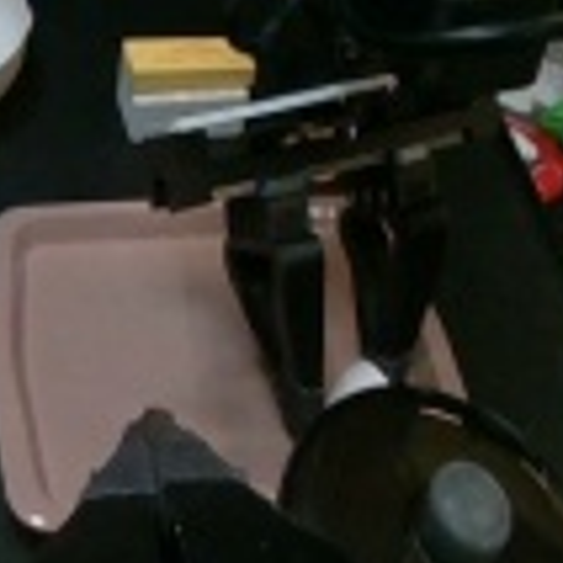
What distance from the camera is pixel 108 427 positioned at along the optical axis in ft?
1.382

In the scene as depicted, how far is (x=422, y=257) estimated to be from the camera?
0.402 meters

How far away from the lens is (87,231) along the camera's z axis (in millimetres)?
494

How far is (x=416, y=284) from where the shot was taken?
0.406 m

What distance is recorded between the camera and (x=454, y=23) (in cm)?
29.9
